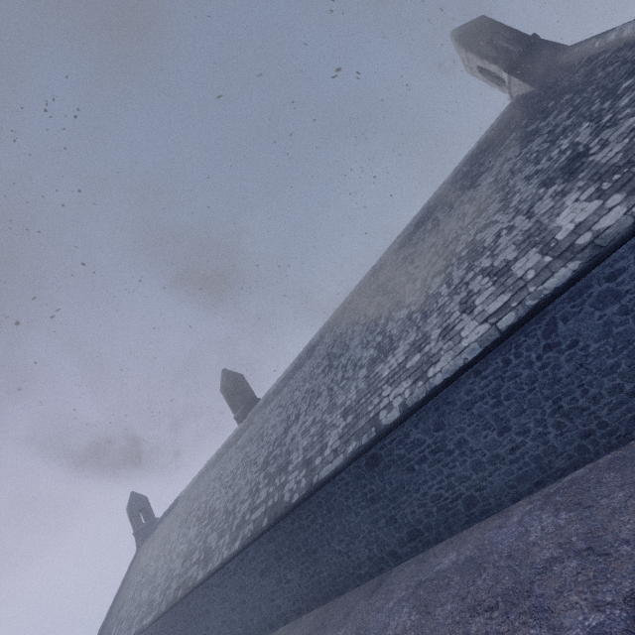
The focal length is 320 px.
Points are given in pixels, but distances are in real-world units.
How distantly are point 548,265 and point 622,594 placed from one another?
5568 mm

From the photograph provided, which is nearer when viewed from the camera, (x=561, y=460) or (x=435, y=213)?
(x=561, y=460)

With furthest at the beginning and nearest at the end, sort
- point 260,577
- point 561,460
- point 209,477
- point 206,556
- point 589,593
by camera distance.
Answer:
point 209,477
point 206,556
point 260,577
point 561,460
point 589,593

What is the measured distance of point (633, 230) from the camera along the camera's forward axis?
5.70 metres

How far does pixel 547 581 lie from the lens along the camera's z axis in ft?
14.4

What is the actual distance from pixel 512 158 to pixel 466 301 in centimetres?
541

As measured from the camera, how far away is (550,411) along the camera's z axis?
6.61 metres

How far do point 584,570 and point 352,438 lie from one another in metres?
6.01

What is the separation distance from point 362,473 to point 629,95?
1146 centimetres

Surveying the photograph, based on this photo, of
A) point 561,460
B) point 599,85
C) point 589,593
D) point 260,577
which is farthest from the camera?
point 260,577

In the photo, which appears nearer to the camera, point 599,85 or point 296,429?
point 599,85

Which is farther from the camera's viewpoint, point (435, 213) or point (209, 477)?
point (209, 477)

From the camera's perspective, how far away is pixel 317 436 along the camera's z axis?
37.9 feet

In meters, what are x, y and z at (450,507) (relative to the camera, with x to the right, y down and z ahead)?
(3.28, 4.67, 7.80)

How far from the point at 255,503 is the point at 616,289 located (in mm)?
13532

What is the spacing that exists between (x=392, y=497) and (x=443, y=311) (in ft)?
17.6

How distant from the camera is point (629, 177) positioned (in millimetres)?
6254

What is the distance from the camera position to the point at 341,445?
9891mm

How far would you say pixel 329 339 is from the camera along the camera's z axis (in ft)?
52.5

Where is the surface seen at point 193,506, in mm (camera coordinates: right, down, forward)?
(-8213, 12567, 21109)

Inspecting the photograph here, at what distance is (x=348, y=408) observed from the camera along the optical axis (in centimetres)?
1070

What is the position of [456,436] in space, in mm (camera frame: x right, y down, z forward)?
(3372, 2868, 7680)

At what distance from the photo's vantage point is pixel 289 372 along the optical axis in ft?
62.1
